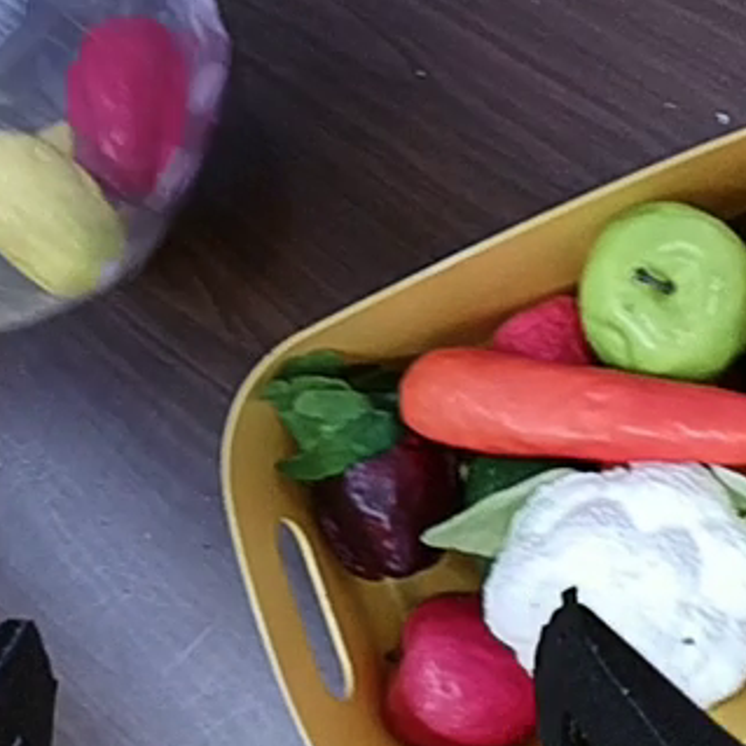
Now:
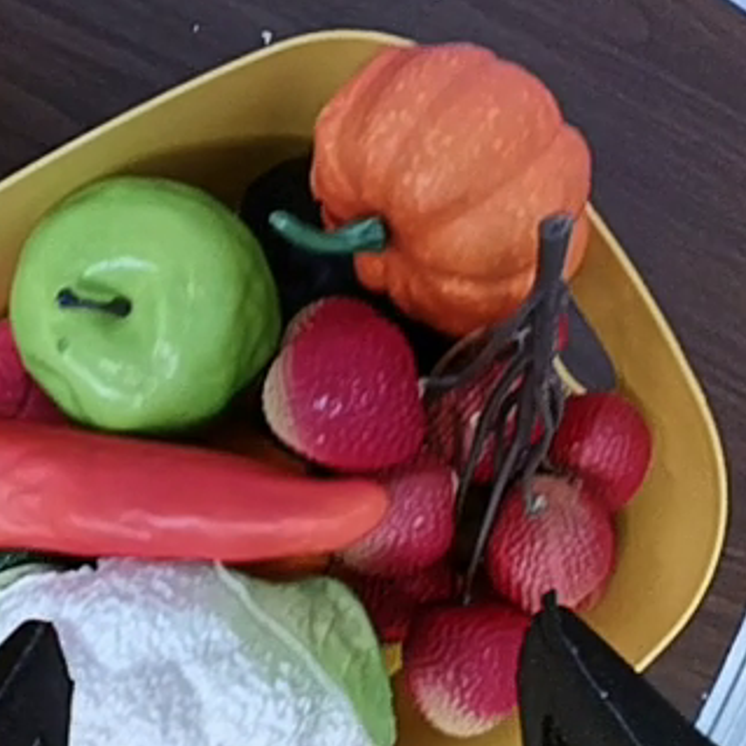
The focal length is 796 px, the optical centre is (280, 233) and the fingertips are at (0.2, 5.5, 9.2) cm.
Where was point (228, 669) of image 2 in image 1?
[723, 536]
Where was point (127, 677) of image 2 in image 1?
[656, 536]
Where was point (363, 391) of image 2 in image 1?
out of view
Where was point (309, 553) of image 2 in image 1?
out of view
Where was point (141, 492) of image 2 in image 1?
[679, 410]
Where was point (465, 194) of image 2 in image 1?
out of view
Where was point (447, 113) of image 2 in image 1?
out of view
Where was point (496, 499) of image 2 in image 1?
out of view
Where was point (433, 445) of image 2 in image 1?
out of view
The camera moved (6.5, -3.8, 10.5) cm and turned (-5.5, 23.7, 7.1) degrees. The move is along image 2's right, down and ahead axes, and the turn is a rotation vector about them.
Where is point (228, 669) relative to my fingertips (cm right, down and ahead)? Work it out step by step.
Same point in image 1: (723, 536)
Lens distortion: significant, but it mostly cancels in the depth
With the camera's turn undone = (723, 536) rotated by (5.5, -23.7, -7.1) degrees = (373, 389)
Parallax in y = 389 - 669 = -280 px
Pixels from centre = 389 - 233 = 156 px
Depth = (focal length * move down - pixels from centre * move ahead) / parallax = (796 * (-3.8) - 156 * 10.5) / (-280) = (-3024.8 - 1638) / (-280) = -4662.8 / (-280) = 16.7 cm
Right of the camera ≈ -1.2 cm
Down from the camera ≈ 10.3 cm
From the fingertips = (right, down, depth) - fingertips = (-1.2, 10.3, 16.7) - (0.2, 5.5, 9.2) = (-1.4, 4.8, 7.5) cm
Between the fingers? no
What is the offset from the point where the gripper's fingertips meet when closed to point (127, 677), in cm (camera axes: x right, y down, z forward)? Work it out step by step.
Same point in image 1: (656, 536)
Lens distortion: significant, but it mostly cancels in the depth
With the camera's turn undone = (656, 536) rotated by (5.5, -23.7, -7.1) degrees = (323, 402)
Parallax in y = 402 - 677 = -275 px
Pixels from centre = 402 - 233 = 169 px
Depth = (focal length * move down - pixels from centre * move ahead) / parallax = (796 * (-3.8) - 169 * 10.5) / (-275) = (-3024.8 - 1774.5) / (-275) = -4799.3 / (-275) = 17.5 cm
Right of the camera ≈ -3.8 cm
Down from the camera ≈ 11.1 cm
From the fingertips = (right, down, depth) - fingertips = (-3.8, 11.1, 17.5) - (0.2, 5.5, 9.2) = (-4.0, 5.6, 8.3) cm
Between the fingers? no
